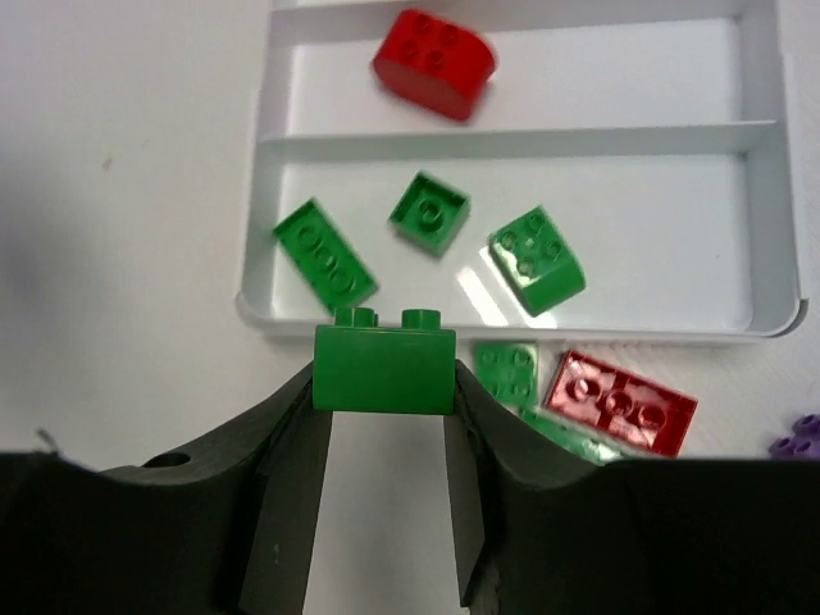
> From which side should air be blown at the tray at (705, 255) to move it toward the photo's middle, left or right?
right
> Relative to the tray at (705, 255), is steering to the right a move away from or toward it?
toward
